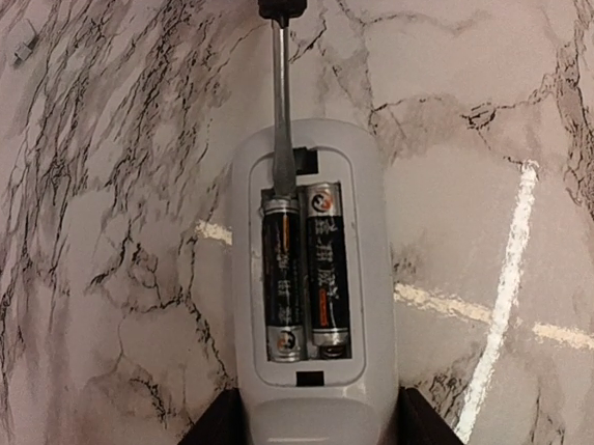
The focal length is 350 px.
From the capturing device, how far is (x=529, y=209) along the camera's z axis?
3.82 inches

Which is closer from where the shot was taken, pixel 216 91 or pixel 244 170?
pixel 244 170

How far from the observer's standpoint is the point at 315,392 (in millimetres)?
80

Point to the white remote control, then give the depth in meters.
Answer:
[315, 425], 0.077 meters

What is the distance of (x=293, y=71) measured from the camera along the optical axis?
123 millimetres

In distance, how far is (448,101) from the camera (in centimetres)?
10.9

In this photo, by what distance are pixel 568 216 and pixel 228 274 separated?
0.12m

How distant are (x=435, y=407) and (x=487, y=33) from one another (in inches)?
5.44

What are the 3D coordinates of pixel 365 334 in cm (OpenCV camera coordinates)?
(1.7, 2.7, 8.2)

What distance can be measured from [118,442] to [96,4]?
9.05 inches

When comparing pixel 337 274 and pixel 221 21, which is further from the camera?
pixel 221 21

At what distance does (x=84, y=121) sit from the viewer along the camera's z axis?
0.14m

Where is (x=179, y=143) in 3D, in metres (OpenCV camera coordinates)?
(-0.044, -0.030, 0.126)

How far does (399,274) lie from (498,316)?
0.04 metres

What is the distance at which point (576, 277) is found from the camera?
0.293ft

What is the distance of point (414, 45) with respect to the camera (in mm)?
116

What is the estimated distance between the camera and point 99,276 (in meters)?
0.12
